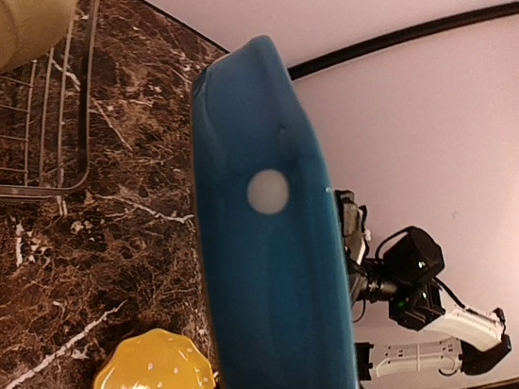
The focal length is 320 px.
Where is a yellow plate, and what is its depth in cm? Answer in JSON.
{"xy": [155, 382], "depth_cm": 31.0}
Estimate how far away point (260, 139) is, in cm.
6.1
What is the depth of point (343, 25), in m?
0.714
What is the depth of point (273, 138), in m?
0.061
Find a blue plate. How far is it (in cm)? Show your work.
Position in the image: (273, 248)
Edge pixels: (202, 245), (339, 229)
Apparent size = sqrt((339 - 202)^2 + (245 - 229)^2) = 138 px
True size ≈ 2.5 cm
Depth = focal length * true size / apparent size = 320 * 2.5 / 138 = 5.8 cm
